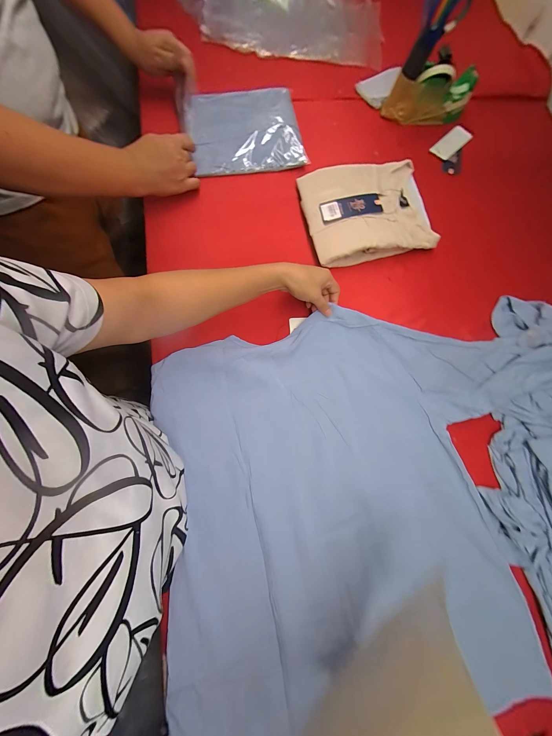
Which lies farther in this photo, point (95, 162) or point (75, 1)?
point (75, 1)

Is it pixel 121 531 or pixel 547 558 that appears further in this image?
pixel 547 558

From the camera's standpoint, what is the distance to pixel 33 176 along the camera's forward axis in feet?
1.052

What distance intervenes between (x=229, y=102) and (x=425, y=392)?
0.764 m

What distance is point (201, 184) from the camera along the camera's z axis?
1.644 ft

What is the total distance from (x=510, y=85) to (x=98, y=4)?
956mm

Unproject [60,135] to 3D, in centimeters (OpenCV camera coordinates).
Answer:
(-29.7, -32.1, 32.7)

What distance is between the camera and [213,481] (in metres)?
0.387

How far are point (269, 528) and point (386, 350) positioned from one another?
1.204 ft

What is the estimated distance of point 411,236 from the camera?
46.3 centimetres

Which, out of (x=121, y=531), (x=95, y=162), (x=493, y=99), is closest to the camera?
(x=121, y=531)

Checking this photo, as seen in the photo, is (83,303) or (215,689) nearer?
(83,303)

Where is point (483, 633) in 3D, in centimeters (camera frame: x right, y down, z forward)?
(32.6, 41.7, 37.3)

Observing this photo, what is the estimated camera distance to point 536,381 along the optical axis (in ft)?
1.321

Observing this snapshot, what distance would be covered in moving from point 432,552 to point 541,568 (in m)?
0.171

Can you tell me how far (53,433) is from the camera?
0.179m

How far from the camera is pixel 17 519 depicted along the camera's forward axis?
0.153m

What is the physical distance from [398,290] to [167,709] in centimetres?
74.1

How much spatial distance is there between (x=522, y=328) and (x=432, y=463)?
32.9 centimetres

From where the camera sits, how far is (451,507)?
0.382 metres

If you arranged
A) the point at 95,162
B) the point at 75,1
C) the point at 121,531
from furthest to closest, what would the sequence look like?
the point at 75,1, the point at 95,162, the point at 121,531

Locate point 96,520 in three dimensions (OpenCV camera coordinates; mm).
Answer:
(-144, 122, 190)

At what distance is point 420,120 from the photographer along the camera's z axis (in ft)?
1.902
